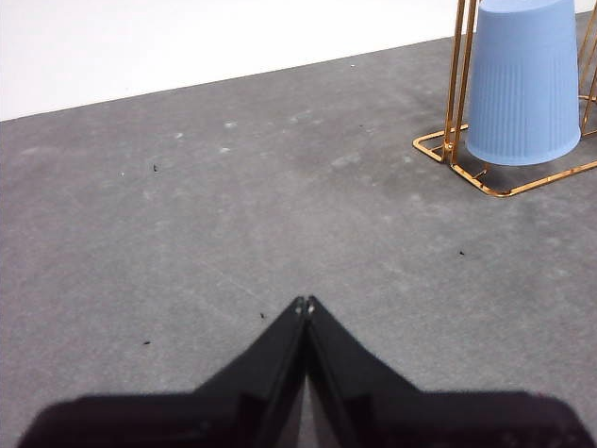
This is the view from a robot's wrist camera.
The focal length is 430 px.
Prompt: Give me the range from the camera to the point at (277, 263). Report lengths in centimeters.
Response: 31.1 cm

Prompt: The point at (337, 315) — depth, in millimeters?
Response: 265 mm

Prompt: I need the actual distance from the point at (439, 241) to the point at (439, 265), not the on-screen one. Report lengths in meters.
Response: 0.026 m

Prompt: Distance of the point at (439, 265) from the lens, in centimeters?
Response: 29.2 cm

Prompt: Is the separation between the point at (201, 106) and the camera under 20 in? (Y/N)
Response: N

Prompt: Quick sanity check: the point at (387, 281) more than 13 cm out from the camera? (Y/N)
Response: Y

